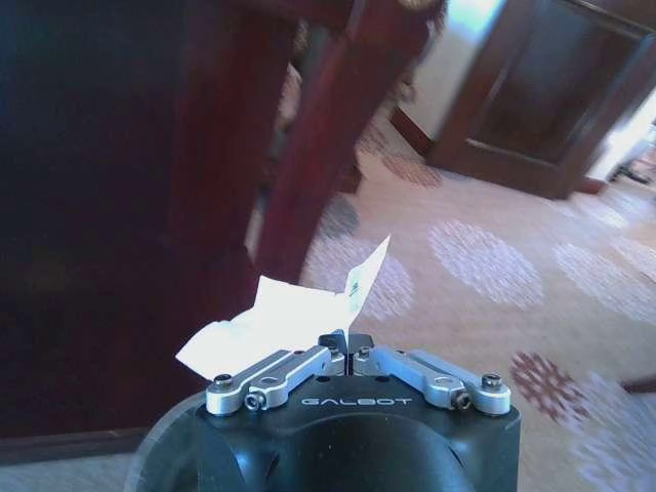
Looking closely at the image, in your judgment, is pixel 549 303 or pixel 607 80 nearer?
pixel 549 303

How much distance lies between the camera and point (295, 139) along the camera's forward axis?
41.8 centimetres

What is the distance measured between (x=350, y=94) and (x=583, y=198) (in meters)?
2.419

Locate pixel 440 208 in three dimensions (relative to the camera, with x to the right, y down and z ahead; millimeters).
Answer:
(473, -163, 1630)

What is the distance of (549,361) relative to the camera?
1.118 metres

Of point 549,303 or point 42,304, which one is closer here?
point 42,304

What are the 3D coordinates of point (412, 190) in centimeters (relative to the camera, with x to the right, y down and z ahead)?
(37.2, -24.5, 168.1)

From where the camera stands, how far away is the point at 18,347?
0.644m

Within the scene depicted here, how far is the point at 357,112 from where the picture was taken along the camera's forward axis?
386 millimetres

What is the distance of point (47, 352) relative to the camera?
25.64 inches

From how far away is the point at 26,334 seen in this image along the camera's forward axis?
661mm

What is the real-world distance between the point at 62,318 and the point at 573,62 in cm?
202.5

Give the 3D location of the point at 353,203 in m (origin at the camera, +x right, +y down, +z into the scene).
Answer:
(0.106, -0.163, 1.450)

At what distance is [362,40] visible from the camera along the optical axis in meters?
0.310

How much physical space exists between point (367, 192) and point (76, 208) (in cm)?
105.9

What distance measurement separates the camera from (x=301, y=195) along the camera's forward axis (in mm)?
465

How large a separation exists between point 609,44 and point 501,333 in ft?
4.508

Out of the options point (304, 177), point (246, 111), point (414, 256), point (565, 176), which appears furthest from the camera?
point (565, 176)

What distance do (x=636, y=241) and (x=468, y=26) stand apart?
1372 millimetres

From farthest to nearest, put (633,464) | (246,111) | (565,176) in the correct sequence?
1. (565,176)
2. (633,464)
3. (246,111)

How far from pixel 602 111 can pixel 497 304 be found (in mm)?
1244

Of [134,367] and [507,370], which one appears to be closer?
[134,367]

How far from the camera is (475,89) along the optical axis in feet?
5.739
